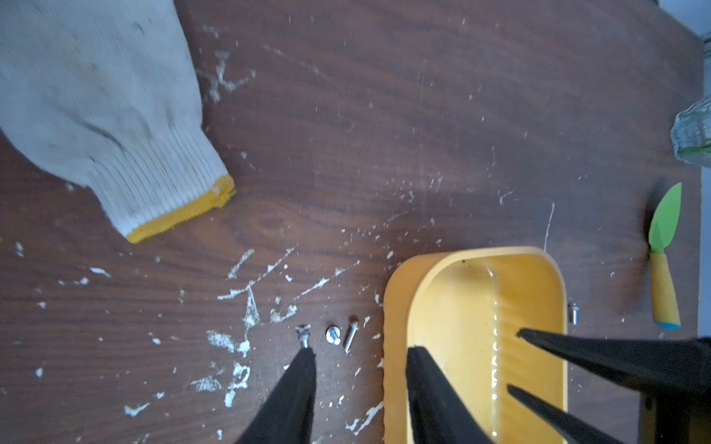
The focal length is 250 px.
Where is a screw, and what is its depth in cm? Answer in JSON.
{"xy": [354, 324], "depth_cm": 21.5}
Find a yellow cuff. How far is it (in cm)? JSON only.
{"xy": [216, 198], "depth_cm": 17.3}
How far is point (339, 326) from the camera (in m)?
0.216
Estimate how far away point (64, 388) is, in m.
0.154
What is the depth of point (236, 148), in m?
0.188
